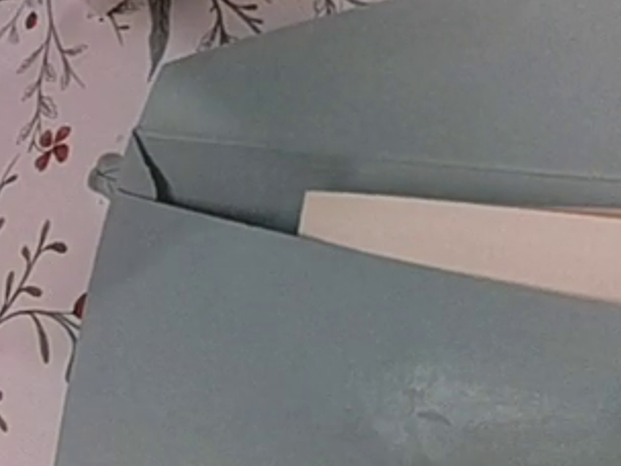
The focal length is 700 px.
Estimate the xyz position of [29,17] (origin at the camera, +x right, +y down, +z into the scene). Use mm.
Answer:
(-101, -74, 227)

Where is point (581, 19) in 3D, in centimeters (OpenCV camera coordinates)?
(5.6, -4.4, 13.3)

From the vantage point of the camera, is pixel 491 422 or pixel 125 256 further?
pixel 125 256

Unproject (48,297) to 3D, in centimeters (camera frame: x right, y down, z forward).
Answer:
(-6.8, 1.7, 17.3)

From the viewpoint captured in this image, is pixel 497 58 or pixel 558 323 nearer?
pixel 558 323

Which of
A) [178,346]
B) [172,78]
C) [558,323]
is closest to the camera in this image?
[558,323]

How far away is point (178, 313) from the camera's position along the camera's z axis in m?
0.137

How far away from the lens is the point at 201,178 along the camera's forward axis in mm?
151

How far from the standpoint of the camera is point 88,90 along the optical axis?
196 mm

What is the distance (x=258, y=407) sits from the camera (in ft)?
0.401

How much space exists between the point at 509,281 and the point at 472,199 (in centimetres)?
2.5

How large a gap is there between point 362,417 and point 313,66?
0.079 metres

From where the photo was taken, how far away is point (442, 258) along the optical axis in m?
0.115

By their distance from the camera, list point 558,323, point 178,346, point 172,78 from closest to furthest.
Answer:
point 558,323 → point 178,346 → point 172,78

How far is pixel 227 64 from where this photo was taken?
0.522 feet

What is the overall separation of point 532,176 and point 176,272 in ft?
0.238

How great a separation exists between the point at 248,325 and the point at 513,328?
1.92 inches

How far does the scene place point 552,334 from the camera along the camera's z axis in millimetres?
102

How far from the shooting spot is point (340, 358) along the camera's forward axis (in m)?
0.118

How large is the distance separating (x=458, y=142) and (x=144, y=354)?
0.076m

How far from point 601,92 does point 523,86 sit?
0.052ft

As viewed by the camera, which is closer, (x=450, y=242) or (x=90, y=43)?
(x=450, y=242)

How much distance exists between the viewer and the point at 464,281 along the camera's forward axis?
11.1 cm
